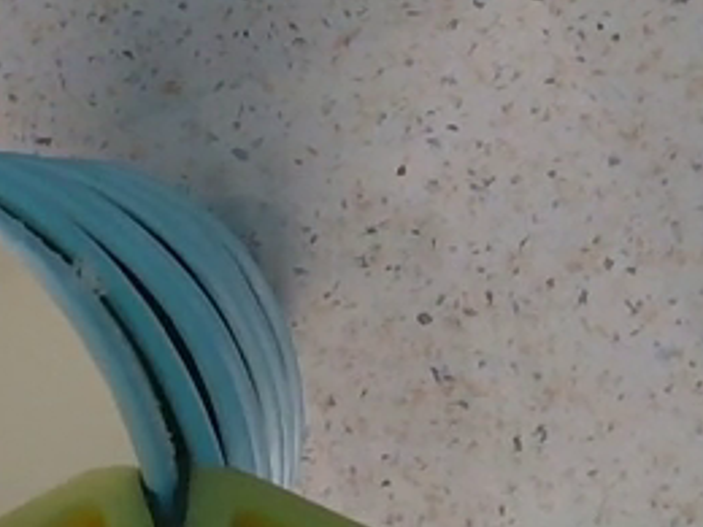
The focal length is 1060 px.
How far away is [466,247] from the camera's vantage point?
295mm

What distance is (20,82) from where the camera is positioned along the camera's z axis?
29.6 centimetres

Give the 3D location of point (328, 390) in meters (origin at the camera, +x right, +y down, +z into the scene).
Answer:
(-0.007, 0.034, 0.297)

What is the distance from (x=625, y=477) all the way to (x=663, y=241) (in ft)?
0.20

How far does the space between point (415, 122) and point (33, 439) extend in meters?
0.15

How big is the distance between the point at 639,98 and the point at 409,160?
0.203ft

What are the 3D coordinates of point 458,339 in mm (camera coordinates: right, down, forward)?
(27, 19, 296)

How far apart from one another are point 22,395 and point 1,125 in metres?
0.14

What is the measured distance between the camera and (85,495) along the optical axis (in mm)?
84

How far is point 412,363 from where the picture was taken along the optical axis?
0.972 ft

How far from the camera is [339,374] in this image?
0.973 feet

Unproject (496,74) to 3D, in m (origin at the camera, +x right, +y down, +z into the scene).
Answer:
(0.039, -0.052, 0.294)

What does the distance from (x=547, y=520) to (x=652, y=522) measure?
0.03 meters

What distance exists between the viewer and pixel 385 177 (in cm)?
29.5

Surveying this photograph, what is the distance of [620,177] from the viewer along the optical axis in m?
0.29

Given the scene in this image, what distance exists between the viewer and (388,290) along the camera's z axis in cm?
29.6

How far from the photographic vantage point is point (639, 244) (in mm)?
294

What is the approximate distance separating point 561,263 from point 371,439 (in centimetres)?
6.9
